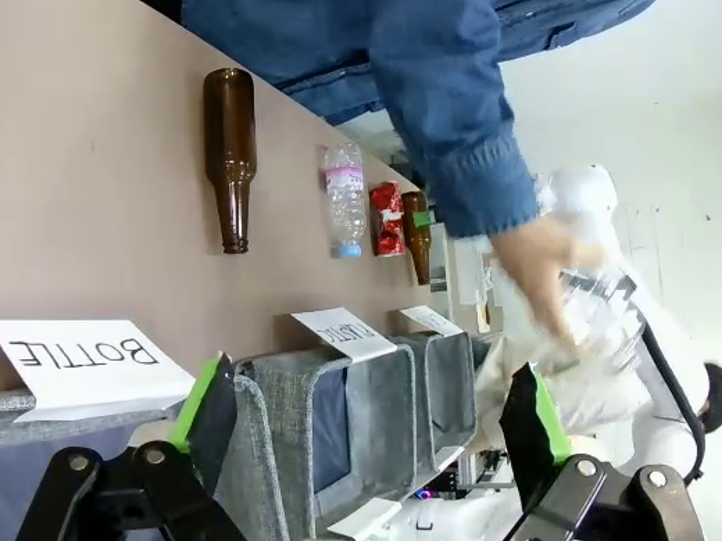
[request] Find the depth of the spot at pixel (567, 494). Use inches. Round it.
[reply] 4 in
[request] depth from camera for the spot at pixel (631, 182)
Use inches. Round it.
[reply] 136 in
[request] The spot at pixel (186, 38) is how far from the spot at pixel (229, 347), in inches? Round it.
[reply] 13 in
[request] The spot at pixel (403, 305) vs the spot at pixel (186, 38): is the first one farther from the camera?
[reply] Yes
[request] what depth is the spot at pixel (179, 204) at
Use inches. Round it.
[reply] 18 in
